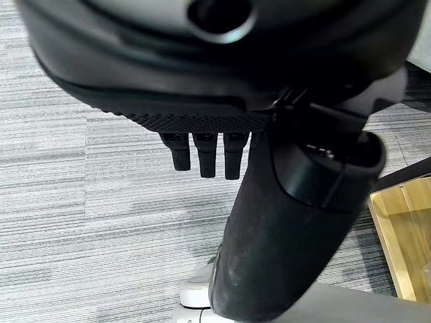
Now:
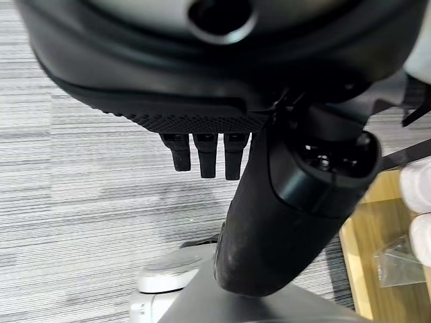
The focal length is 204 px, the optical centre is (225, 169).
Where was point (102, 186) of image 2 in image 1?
[132, 201]
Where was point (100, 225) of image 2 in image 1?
[130, 239]
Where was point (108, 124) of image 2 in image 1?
[137, 142]
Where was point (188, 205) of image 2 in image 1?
[215, 218]
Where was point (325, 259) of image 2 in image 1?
[366, 276]
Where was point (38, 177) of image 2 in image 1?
[74, 194]
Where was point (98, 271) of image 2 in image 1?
[128, 286]
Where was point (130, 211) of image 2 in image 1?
[159, 225]
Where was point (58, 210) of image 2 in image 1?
[91, 225]
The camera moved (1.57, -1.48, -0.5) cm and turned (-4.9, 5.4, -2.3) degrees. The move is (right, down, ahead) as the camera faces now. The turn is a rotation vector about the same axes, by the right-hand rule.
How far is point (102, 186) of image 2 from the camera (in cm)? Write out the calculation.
In image 1: (132, 201)
Lens distortion: small
With the camera's turn undone = (132, 201) rotated by (4.9, -5.4, 2.3) degrees = (108, 180)
Disparity in x = 108 - 102 = 6 px, too small to triangulate
Depth ≈ 49.3 cm
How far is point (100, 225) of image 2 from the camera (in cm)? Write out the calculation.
In image 1: (130, 239)
Lens distortion: small
With the camera's turn undone = (130, 239) rotated by (4.9, -5.4, 2.3) degrees = (106, 219)
Disparity in x = 106 - 100 = 6 px, too small to triangulate
Depth ≈ 47.6 cm
